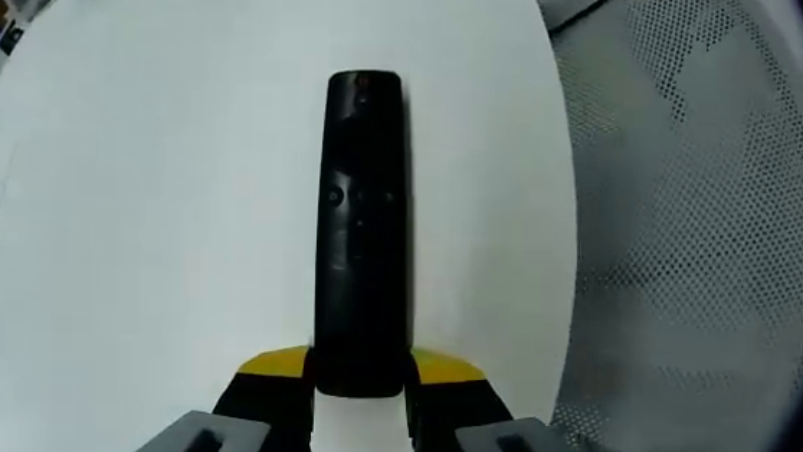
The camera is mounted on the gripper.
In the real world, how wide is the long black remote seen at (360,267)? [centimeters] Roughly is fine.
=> about 3 cm
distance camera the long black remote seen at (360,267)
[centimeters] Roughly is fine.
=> about 11 cm
